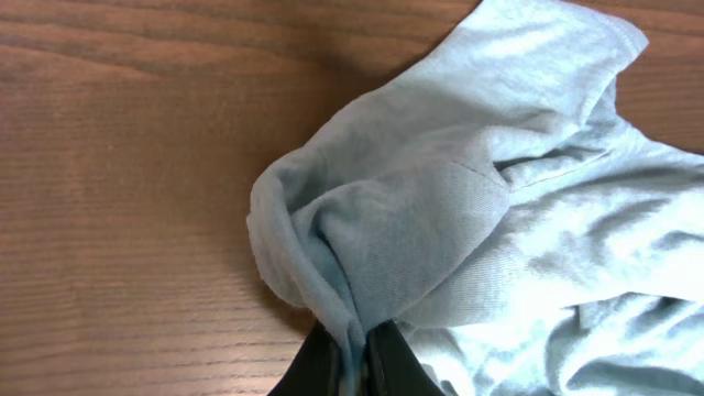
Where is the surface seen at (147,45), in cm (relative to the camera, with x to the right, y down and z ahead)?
(-10.6, -7.8, 18.1)

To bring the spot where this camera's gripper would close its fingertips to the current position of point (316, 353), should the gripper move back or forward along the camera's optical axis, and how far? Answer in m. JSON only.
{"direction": "back", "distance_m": 0.029}

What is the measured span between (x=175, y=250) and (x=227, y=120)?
69 mm

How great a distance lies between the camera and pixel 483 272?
0.521 feet

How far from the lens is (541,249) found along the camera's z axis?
17.3 cm

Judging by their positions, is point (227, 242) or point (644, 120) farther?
point (644, 120)

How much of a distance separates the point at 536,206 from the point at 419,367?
0.484 ft

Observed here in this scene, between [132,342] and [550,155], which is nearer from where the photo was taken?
[132,342]

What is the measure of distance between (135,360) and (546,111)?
9.59 inches

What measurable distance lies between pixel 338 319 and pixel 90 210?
0.499ft

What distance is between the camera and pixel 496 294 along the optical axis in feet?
0.518

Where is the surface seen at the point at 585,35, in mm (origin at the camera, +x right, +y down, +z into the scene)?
(133, -94, 204)

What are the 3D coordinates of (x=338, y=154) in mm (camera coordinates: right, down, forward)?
(-8, -21, 169)

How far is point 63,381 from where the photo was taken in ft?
0.529

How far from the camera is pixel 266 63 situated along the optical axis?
0.617 ft

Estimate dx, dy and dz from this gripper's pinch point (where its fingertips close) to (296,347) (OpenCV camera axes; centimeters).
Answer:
(-2.8, 4.0, 8.0)

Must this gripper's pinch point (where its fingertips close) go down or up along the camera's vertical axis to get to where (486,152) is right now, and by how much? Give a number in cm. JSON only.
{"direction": "up", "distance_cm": 5.6}

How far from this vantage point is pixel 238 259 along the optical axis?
0.176m

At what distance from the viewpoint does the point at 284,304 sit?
0.580 feet

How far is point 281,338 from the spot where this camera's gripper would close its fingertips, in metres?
0.094

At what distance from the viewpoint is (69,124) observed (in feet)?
0.565

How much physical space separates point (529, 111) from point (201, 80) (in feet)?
0.574

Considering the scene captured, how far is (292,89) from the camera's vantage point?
18.8 centimetres

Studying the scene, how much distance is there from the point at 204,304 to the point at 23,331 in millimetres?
79
